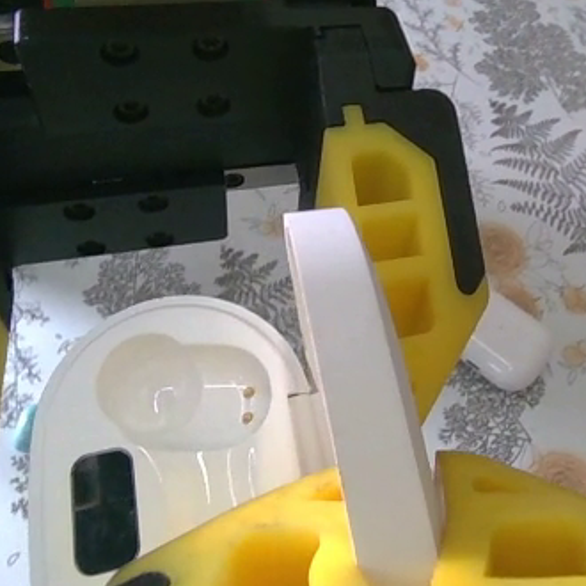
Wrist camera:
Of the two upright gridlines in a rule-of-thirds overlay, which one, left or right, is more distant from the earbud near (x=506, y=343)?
left

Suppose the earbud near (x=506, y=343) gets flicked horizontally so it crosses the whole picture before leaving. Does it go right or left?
left

